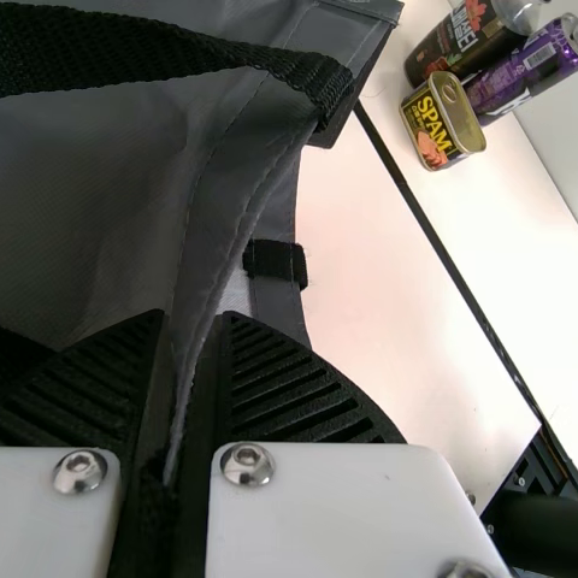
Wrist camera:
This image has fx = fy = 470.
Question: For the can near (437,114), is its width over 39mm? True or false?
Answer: True.

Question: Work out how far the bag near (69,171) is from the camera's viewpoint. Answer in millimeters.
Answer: ~213mm.

